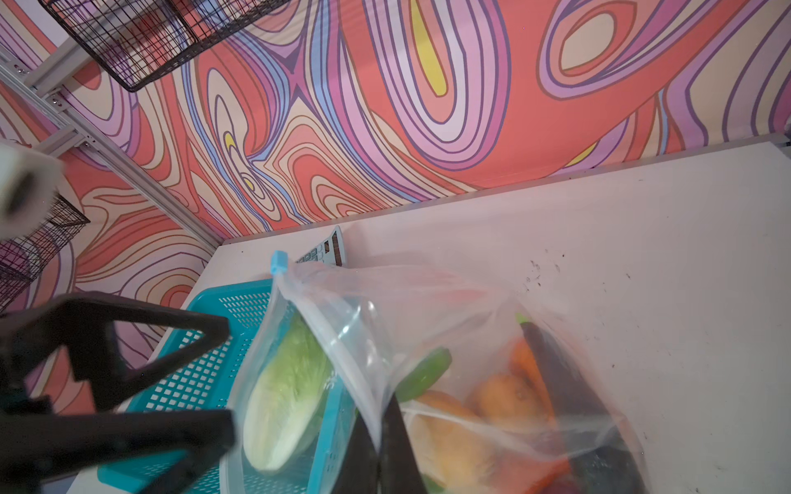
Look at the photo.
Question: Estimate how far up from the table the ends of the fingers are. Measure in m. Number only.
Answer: 0.279

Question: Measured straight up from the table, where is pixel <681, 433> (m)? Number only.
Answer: 0.000

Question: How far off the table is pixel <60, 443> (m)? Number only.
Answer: 0.326

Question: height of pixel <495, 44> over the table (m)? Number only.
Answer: 0.212

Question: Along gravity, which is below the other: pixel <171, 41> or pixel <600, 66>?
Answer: pixel <600, 66>

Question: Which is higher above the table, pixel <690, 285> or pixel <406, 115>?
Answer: pixel <406, 115>

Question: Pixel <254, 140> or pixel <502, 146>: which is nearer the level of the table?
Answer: pixel <502, 146>

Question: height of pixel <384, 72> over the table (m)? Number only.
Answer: 0.233

